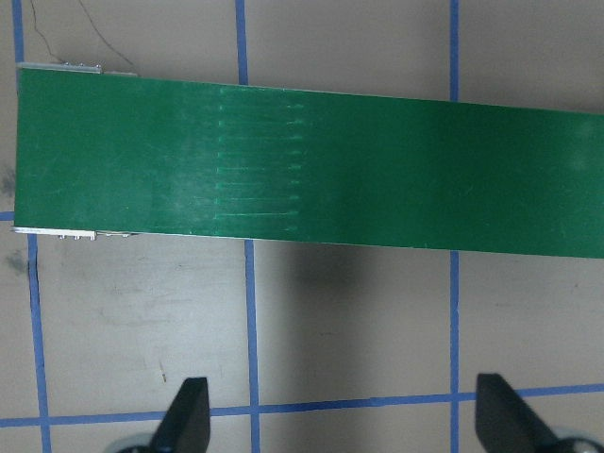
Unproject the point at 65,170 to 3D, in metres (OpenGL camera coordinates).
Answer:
(-0.229, 0.053, -0.414)

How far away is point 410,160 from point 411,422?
1.037ft

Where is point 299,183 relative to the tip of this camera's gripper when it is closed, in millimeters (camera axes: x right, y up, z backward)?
(-18, 100, -270)

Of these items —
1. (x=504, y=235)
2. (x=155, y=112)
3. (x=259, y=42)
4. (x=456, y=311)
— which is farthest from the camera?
(x=456, y=311)

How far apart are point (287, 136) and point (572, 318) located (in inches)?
16.21

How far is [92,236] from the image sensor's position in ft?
1.38

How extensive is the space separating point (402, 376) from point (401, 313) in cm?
7.6

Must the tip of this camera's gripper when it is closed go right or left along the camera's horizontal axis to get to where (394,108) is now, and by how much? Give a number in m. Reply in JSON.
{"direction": "right", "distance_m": 0.075}

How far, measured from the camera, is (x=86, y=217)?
0.42 meters

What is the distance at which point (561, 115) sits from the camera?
447 millimetres

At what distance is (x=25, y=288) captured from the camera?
0.49 metres

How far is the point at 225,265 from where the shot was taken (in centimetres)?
50.1

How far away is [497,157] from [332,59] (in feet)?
0.69

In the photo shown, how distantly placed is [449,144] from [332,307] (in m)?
0.22

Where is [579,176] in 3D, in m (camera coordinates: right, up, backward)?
(0.284, 0.052, -0.451)

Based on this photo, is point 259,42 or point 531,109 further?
point 259,42

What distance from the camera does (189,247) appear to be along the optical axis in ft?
1.63

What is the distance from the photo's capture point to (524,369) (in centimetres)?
53.2

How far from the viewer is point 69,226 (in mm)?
415

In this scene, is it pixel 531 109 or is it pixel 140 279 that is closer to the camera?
pixel 531 109

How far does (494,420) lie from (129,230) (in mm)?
370

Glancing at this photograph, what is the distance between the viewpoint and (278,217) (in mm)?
429

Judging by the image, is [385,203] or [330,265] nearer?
[385,203]

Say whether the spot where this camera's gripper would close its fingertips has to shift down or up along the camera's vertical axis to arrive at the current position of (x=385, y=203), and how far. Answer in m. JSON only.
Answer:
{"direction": "up", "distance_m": 0.081}

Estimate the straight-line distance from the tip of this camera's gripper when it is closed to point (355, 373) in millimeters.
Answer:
379

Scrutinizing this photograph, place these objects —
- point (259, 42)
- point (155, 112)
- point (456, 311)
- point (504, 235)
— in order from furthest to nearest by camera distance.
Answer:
point (456, 311), point (259, 42), point (504, 235), point (155, 112)

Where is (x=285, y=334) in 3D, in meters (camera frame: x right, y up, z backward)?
(-0.024, -0.127, -0.510)
